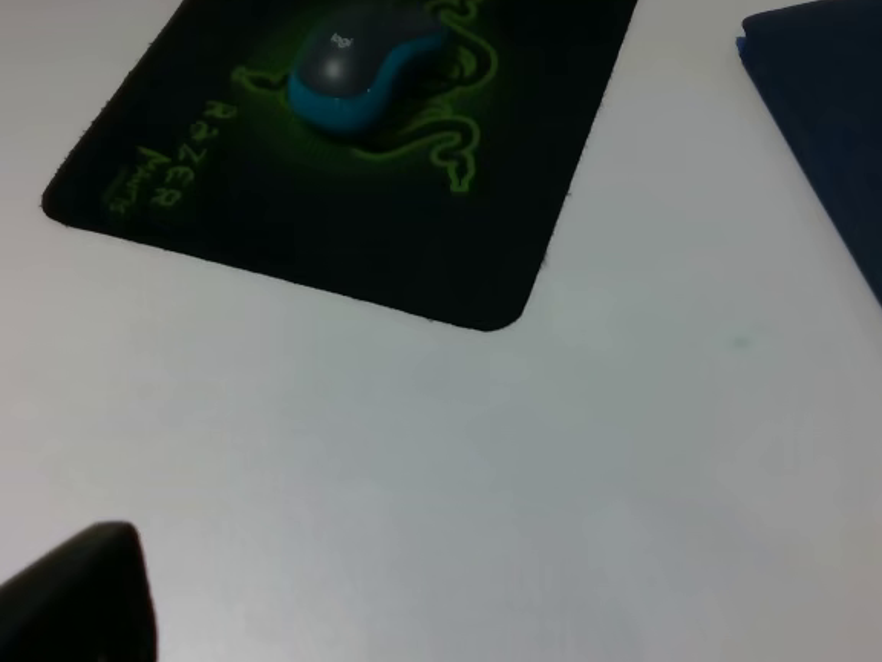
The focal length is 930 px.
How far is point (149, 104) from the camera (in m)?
0.49
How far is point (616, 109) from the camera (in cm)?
47.5
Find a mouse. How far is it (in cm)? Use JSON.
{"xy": [356, 57], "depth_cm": 45.0}
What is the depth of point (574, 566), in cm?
35.3
